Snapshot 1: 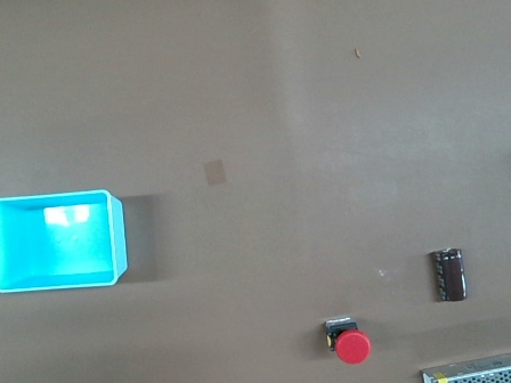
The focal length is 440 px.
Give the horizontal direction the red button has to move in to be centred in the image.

left

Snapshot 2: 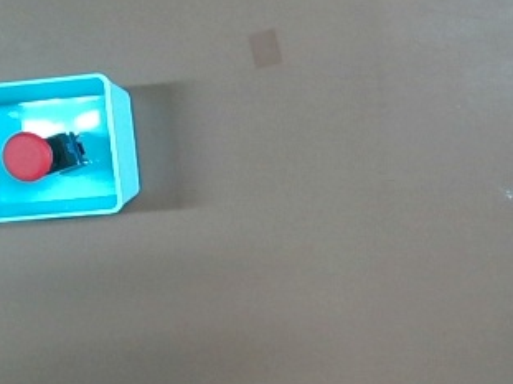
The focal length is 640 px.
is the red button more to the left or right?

left

